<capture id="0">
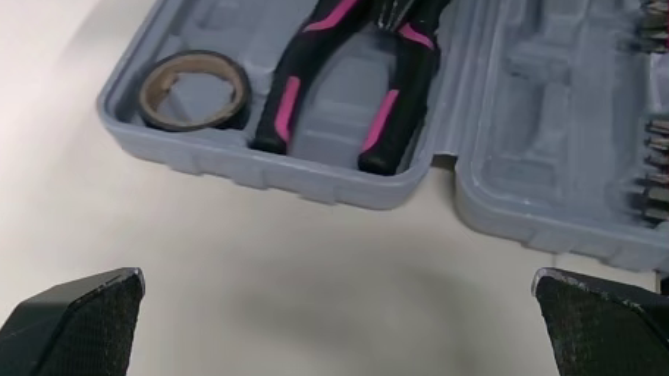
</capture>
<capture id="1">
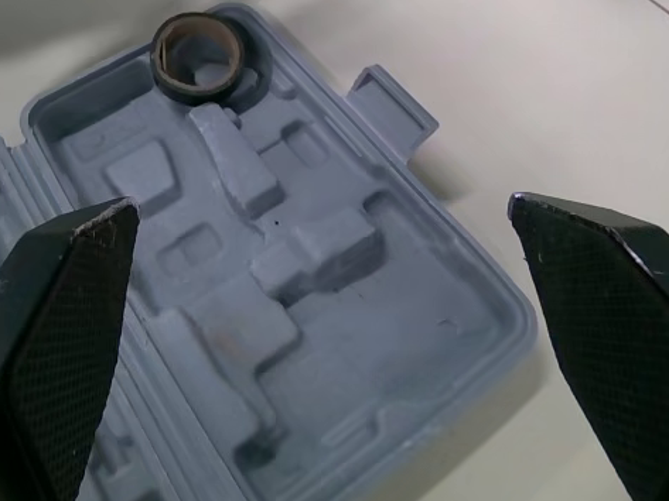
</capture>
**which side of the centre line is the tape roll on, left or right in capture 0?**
left

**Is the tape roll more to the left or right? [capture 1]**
left

